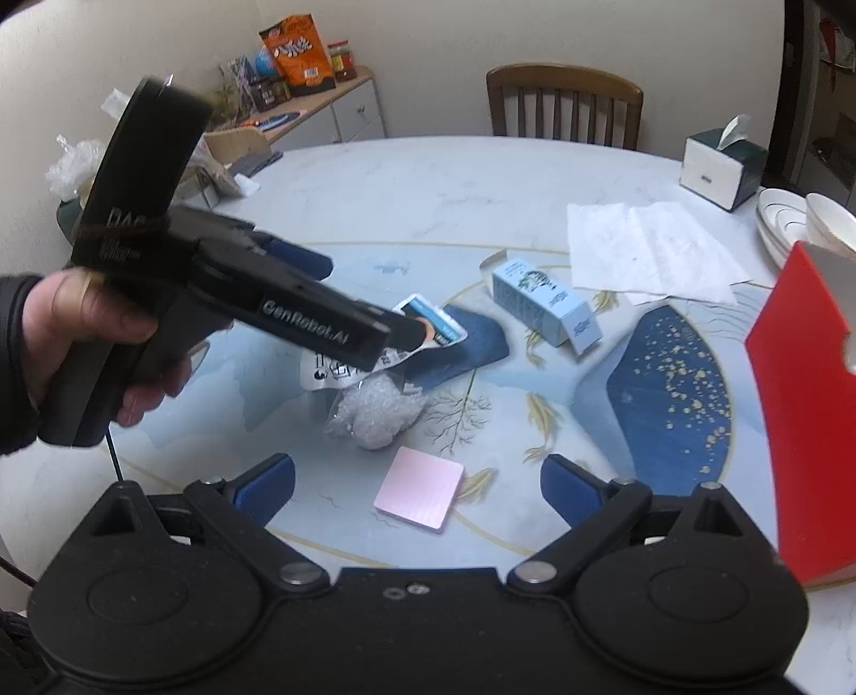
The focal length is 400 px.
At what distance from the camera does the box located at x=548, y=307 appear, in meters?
0.264 m
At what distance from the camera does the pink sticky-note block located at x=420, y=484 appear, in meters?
0.227 m
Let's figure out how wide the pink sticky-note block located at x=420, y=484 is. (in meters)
0.042 m
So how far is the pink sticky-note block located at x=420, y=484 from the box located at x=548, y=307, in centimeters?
14.6 cm
